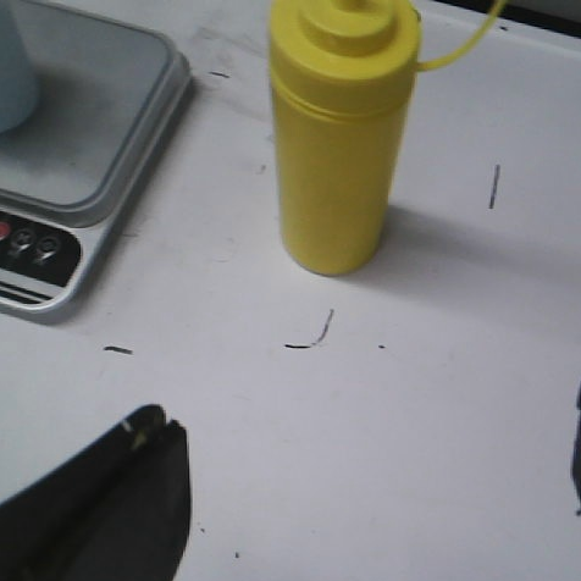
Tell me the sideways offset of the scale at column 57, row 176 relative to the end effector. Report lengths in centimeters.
Left: 18 cm.
